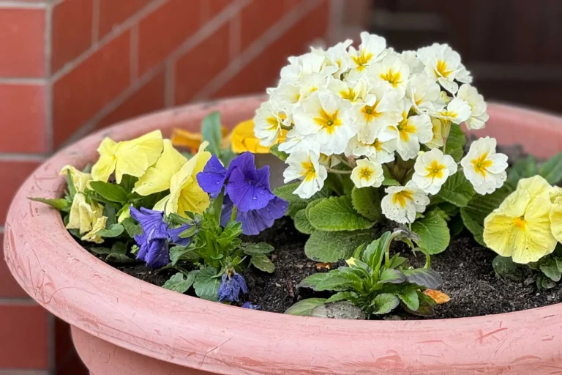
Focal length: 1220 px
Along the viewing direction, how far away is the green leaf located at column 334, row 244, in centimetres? 73.1 centimetres
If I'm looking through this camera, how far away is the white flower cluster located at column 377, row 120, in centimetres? 68.5 centimetres
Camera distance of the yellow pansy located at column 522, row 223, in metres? 0.712 metres
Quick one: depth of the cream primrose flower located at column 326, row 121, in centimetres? 68.6 centimetres
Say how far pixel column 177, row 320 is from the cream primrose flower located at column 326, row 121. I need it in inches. 5.8 inches
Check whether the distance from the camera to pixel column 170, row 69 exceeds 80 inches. no
